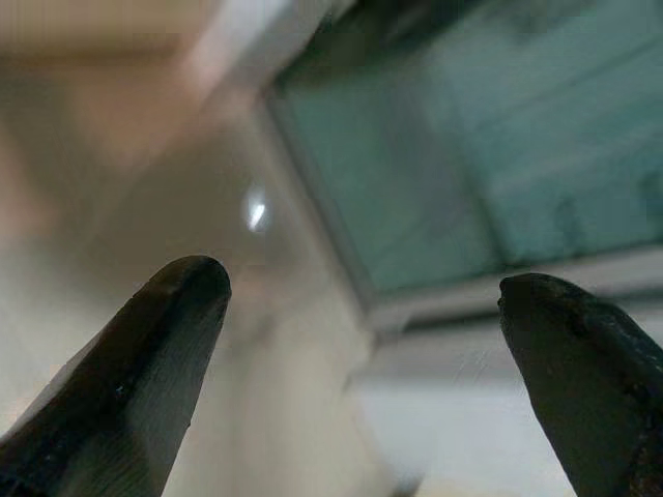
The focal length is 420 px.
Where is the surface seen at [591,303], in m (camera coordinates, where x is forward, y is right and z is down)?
(0.073, 0.045, 0.011)

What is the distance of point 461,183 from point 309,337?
55.5cm

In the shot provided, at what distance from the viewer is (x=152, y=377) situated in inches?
2.53

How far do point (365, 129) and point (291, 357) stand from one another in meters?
0.563

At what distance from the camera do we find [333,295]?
854 millimetres

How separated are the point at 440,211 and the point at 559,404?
3.353 feet

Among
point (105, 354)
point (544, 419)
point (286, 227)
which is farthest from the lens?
point (286, 227)

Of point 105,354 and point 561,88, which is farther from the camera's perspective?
point 561,88

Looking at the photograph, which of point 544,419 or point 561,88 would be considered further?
point 561,88

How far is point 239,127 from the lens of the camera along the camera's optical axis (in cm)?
85.5

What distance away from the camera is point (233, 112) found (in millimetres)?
856

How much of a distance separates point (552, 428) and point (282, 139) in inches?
32.64

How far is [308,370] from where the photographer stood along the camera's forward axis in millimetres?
815

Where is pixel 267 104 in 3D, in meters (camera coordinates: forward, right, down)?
(0.860, -0.131, -0.287)

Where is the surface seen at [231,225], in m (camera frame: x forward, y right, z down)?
(0.821, -0.196, -0.035)

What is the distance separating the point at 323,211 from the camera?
86.0cm

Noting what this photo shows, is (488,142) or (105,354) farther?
(488,142)

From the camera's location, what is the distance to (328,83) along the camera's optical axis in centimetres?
96.5

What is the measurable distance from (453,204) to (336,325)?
0.455m

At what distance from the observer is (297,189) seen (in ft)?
2.840

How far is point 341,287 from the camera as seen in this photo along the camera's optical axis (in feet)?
2.836

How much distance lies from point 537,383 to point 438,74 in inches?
41.59

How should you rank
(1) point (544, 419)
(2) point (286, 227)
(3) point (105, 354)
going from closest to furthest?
(3) point (105, 354) < (1) point (544, 419) < (2) point (286, 227)
